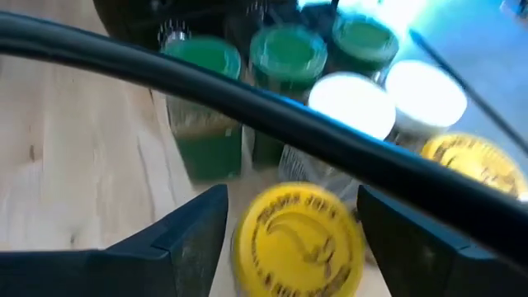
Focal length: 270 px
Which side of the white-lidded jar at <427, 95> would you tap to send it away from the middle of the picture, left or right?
left

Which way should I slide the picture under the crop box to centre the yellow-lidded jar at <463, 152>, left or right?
left

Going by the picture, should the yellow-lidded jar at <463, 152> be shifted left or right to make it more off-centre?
right

